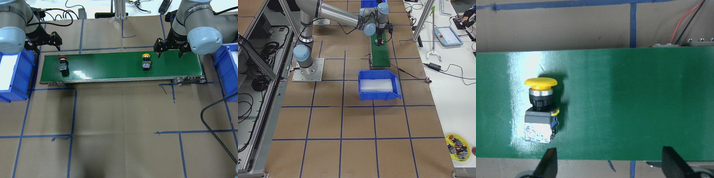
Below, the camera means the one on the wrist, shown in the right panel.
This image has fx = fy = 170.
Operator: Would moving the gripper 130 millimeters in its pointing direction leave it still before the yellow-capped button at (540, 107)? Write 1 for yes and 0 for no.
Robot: 0
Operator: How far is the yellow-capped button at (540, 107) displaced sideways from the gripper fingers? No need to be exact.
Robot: It comes to 8 centimeters to the left.
